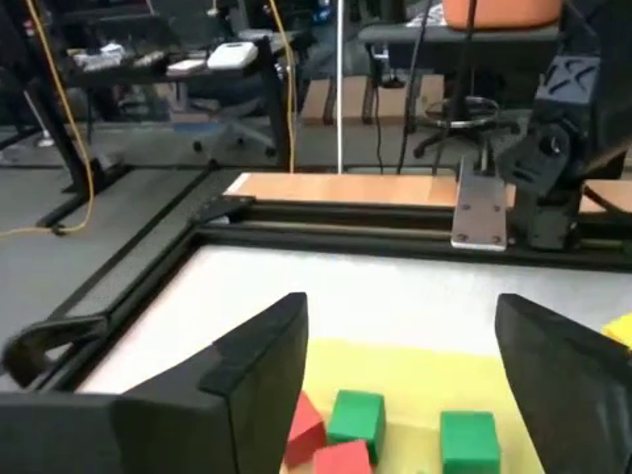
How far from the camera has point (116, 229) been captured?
2.519 metres

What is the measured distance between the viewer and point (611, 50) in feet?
0.901

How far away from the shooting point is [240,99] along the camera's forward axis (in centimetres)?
314.6

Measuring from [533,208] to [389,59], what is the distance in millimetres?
490

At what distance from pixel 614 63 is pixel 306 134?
3054 mm

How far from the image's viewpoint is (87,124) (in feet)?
11.542

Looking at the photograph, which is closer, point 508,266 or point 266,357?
point 266,357

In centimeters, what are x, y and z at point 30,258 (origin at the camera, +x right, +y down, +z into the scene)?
(-152.5, 11.7, 240.5)

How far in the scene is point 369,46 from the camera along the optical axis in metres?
0.765

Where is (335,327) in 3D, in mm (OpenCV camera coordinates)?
(17, 76, 359)

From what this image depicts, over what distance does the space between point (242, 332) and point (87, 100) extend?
4218mm

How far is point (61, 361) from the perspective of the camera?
14.16 inches

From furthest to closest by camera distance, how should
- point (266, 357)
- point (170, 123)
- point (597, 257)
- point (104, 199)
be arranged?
1. point (170, 123)
2. point (104, 199)
3. point (597, 257)
4. point (266, 357)

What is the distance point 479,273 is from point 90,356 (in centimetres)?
34.3

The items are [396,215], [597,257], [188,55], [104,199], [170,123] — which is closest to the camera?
[597,257]

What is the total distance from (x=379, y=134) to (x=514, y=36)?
7.717ft

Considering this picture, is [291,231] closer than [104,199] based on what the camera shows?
Yes

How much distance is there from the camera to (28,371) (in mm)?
358

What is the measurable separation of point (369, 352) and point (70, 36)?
2.832m

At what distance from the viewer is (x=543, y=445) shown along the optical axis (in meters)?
0.079

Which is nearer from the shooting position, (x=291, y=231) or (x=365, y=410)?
(x=365, y=410)

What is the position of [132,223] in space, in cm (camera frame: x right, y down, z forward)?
(-105.3, -7.9, 254.8)

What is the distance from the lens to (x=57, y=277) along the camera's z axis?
7.269 feet
